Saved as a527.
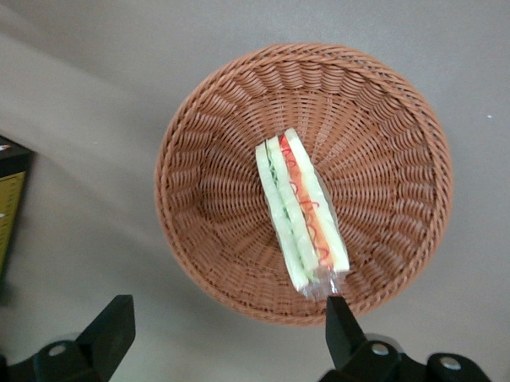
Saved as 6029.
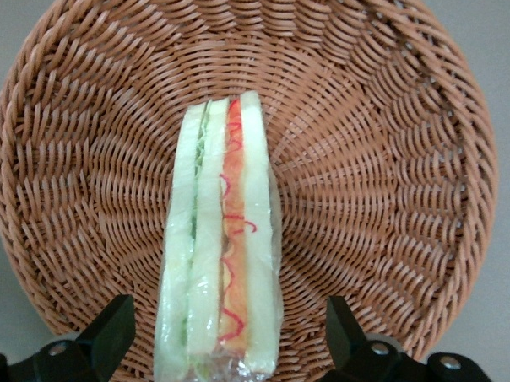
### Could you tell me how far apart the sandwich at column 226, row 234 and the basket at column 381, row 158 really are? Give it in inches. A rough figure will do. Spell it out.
Five inches

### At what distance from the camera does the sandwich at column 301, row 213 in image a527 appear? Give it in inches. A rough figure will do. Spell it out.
Eleven inches

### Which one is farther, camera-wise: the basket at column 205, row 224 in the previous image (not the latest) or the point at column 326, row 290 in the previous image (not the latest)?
The basket at column 205, row 224 in the previous image (not the latest)

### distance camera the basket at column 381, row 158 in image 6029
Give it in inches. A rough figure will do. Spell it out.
Eight inches

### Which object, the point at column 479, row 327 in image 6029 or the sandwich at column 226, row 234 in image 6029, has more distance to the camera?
The point at column 479, row 327 in image 6029

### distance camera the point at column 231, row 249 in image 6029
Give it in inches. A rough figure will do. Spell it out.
Six inches

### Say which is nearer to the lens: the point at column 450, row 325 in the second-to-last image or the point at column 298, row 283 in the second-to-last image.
The point at column 298, row 283 in the second-to-last image

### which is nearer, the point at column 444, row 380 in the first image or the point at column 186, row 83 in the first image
The point at column 444, row 380 in the first image

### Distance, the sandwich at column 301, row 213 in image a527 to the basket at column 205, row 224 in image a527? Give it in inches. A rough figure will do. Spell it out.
Six inches

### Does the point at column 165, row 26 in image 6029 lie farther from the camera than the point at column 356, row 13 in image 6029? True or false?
True

